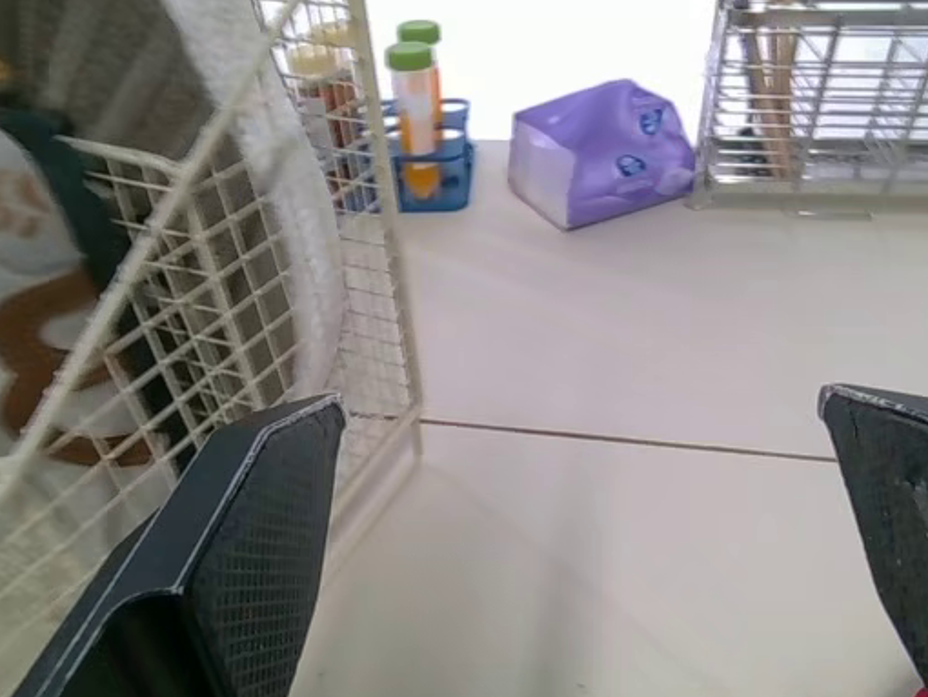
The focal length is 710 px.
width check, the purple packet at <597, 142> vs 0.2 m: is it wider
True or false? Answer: False
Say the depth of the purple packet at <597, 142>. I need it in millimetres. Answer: That's 513 mm.
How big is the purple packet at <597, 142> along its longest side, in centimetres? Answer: It measures roughly 14.1 cm.
